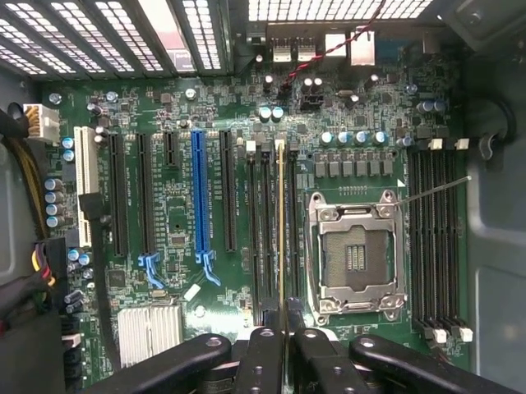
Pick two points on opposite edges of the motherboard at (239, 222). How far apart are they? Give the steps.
Physical span ≈ 31.8 cm
Endpoints: (54, 232), (465, 212)
Apparent span = sqrt((465 - 54)^2 + (232 - 212)^2) = 411 px
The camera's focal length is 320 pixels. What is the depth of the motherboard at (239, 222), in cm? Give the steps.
Distance = focal length * physical span / apparent span = 320 * 31.8 / 411 = 24.8 cm
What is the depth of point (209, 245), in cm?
24.3
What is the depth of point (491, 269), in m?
0.23
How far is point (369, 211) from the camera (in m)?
0.25
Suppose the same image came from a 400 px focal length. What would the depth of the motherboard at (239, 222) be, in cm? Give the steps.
Distance = focal length * physical span / apparent span = 400 * 31.8 / 411 = 30.9 cm
